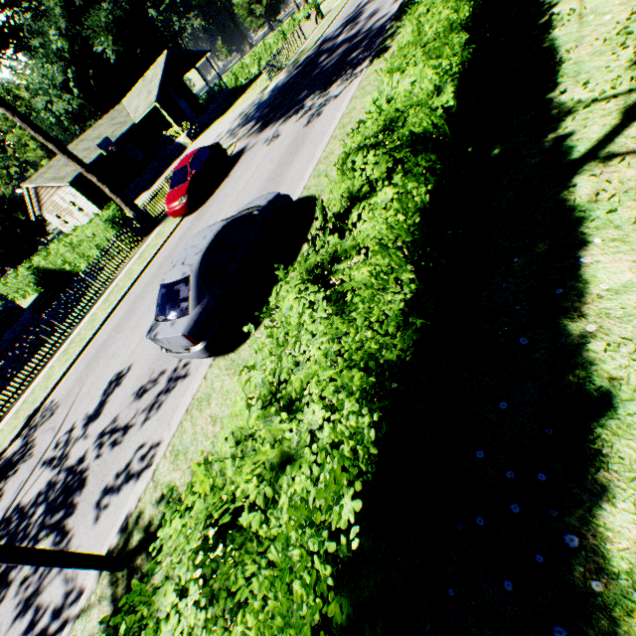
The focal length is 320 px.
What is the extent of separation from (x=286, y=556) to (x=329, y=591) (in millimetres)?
378

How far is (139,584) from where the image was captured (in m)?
2.04

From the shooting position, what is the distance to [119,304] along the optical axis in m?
13.4

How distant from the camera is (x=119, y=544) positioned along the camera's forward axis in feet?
16.6

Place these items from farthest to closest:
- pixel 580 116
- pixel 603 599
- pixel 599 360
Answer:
pixel 580 116 → pixel 599 360 → pixel 603 599

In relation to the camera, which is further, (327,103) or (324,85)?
(324,85)

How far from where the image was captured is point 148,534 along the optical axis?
191 inches

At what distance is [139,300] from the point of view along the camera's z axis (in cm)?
1220

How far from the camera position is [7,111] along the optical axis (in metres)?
15.3

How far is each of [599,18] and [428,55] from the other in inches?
193

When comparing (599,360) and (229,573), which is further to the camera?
(599,360)

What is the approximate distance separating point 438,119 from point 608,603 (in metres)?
4.58

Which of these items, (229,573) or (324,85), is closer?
(229,573)

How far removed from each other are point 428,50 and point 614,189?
3.21 m

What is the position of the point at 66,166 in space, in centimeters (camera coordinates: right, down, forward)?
(-2378, -1430, 3002)

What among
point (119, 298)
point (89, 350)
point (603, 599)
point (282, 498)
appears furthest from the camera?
point (119, 298)

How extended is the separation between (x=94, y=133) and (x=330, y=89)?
3156 centimetres

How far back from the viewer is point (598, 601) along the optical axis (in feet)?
7.46

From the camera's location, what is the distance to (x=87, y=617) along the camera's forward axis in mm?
4566

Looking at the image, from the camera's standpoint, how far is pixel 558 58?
6.31 m

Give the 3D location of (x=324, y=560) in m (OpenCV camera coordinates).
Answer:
(0.04, 1.40, 1.83)

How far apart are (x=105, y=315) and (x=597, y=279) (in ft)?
50.3

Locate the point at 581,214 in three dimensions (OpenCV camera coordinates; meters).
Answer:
(3.41, -1.34, 4.11)
